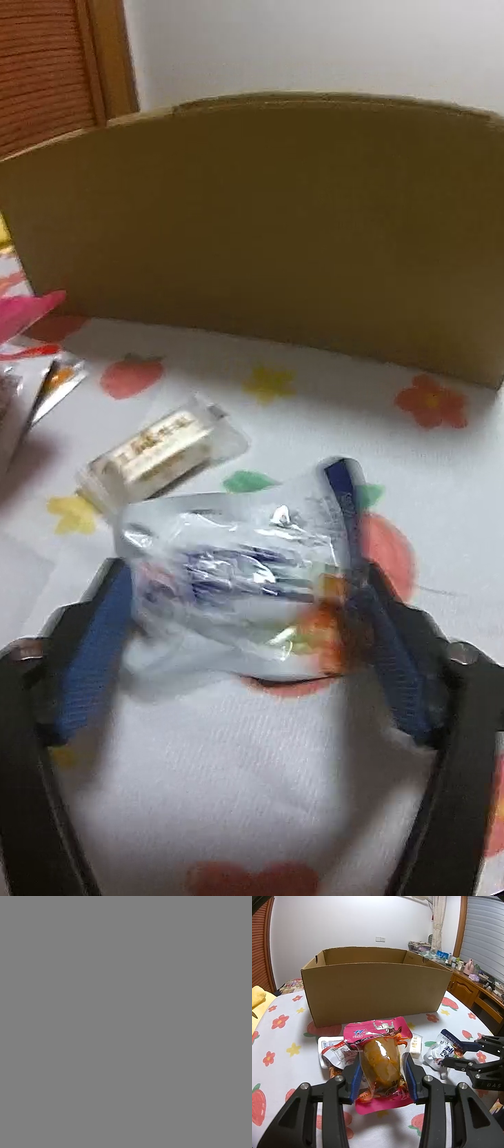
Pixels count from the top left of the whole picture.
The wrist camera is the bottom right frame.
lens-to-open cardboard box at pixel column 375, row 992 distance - 20.5 cm
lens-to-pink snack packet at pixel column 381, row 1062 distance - 9.4 cm
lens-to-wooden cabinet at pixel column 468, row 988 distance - 100.1 cm
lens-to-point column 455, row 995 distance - 121.3 cm
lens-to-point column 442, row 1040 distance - 20.1 cm
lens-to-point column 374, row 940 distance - 166.6 cm
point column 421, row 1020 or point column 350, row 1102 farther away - point column 421, row 1020
